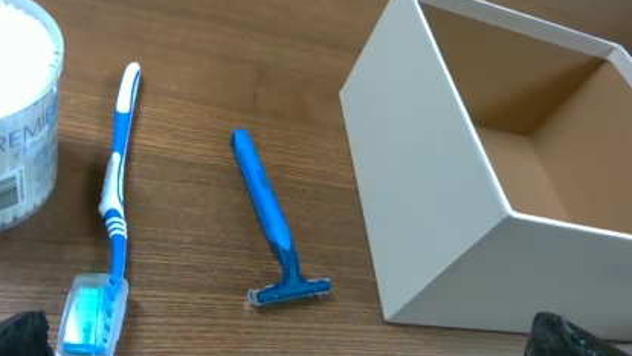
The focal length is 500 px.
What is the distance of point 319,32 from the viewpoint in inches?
16.91

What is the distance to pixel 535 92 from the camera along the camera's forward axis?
1.309 ft

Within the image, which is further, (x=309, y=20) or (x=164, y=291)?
(x=309, y=20)

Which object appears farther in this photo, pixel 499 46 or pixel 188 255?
pixel 499 46

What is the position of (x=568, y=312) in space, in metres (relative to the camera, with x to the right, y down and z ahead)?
(0.137, 0.073, 0.277)

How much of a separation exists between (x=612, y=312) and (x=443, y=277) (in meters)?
0.119

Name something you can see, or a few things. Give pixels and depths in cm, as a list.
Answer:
- blue razor (267, 213): 26.9 cm
- blue-and-white toothbrush (115, 193): 24.5 cm

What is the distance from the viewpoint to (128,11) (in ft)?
1.165

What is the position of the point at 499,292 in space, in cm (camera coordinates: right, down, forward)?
(9.0, 5.6, 25.0)

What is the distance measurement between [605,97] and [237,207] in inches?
11.30

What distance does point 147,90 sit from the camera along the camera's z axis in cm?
31.1

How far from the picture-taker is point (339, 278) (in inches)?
10.89

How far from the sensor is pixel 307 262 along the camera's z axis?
275 mm

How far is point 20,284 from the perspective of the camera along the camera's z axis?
0.692ft

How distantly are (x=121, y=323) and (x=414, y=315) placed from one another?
14.5 centimetres

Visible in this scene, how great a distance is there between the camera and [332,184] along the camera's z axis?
0.320m

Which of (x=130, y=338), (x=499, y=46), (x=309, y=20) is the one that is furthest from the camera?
(x=309, y=20)

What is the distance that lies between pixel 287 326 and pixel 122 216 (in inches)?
3.86
